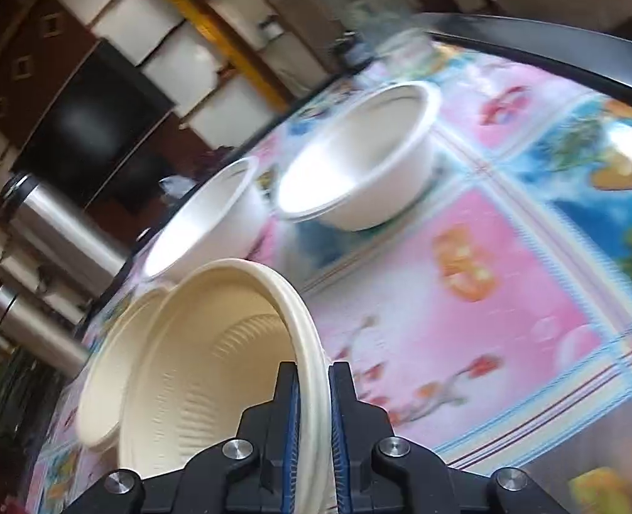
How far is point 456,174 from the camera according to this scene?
232 millimetres

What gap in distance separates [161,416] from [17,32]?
2.97 m

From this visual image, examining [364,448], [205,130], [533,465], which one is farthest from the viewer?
[205,130]

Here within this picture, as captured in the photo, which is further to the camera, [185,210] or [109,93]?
[109,93]

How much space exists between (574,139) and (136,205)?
2838 millimetres

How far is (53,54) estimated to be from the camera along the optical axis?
1.87 metres

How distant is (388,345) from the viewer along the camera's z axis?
18.1 centimetres

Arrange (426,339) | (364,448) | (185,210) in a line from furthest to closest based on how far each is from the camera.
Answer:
(185,210), (426,339), (364,448)

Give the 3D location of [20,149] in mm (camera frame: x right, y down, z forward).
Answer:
(-2180, -827, 2167)

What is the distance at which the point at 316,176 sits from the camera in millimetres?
294

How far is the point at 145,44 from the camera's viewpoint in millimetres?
1999

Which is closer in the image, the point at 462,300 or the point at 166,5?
the point at 462,300

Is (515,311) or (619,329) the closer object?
(619,329)

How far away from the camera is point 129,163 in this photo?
7.885 feet

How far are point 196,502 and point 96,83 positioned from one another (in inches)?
101.82

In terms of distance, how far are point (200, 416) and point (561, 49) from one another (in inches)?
14.42

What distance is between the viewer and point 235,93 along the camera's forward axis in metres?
2.29

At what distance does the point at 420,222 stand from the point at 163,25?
2452 millimetres

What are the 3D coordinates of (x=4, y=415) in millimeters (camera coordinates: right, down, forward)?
(-1421, 707, 1222)

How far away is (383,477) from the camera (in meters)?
0.07

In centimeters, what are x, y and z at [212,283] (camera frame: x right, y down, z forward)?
(-4.8, 1.2, 17.5)

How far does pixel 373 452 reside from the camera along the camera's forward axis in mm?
76

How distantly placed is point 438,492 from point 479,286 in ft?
0.40
